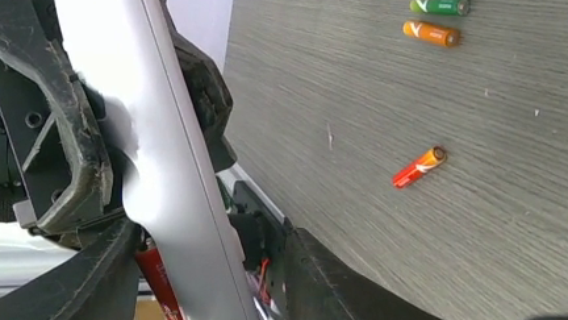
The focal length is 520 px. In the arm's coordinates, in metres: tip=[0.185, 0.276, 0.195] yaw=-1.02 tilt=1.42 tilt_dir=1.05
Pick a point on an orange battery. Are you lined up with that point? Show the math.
Orange battery: pixel (427, 32)
Spot straight below the gripper: right of the picture
Gap right in the picture ≈ -0.096 m
Gap up in the picture ≈ 0.128 m
Picture right, in the arm's axes = (cos(yaw), sin(yaw)) = (cos(-1.02), sin(-1.02)) = (0.523, -0.852)
Picture up, in the arm's axes = (-sin(yaw), cos(yaw)) = (0.852, 0.523)
Move = gap right × picture right + gap up × picture up = -0.096 × (0.523, -0.852) + 0.128 × (0.852, 0.523) = (0.059, 0.149) m
Target = tip + move = (0.185, 0.276) + (0.059, 0.149) = (0.244, 0.425) m
Distance to move = √(0.059² + 0.149²) = 0.160 m
Lined up (within 0.02 m)? 0.160 ≥ 0.02, so no
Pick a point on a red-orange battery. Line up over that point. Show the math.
Red-orange battery: pixel (434, 157)
Spot straight below the gripper: right of the picture
Gap right in the picture ≈ -0.103 m
Gap up in the picture ≈ 0.053 m
Picture right, in the arm's axes = (cos(yaw), sin(yaw)) = (cos(-1.02), sin(-1.02)) = (0.523, -0.852)
Picture up, in the arm's axes = (-sin(yaw), cos(yaw)) = (0.852, 0.523)
Move = gap right × picture right + gap up × picture up = -0.103 × (0.523, -0.852) + 0.053 × (0.852, 0.523) = (-0.009, 0.115) m
Target = tip + move = (0.185, 0.276) + (-0.009, 0.115) = (0.176, 0.391) m
Distance to move = √((-0.009)² + 0.115²) = 0.115 m
Lined up to begin with (within 0.02 m)? 0.115 ≥ 0.02, so no
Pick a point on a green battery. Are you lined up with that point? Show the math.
Green battery: pixel (446, 5)
Spot straight below the gripper: right of the picture
Gap right in the picture ≈ -0.080 m
Gap up in the picture ≈ 0.138 m
Picture right, in the arm's axes = (cos(yaw), sin(yaw)) = (cos(-1.02), sin(-1.02)) = (0.523, -0.852)
Picture up, in the arm's axes = (-sin(yaw), cos(yaw)) = (0.852, 0.523)
Move = gap right × picture right + gap up × picture up = -0.080 × (0.523, -0.852) + 0.138 × (0.852, 0.523) = (0.076, 0.140) m
Target = tip + move = (0.185, 0.276) + (0.076, 0.140) = (0.261, 0.416) m
Distance to move = √(0.076² + 0.140²) = 0.159 m
Lined up (within 0.02 m)? 0.159 ≥ 0.02, so no
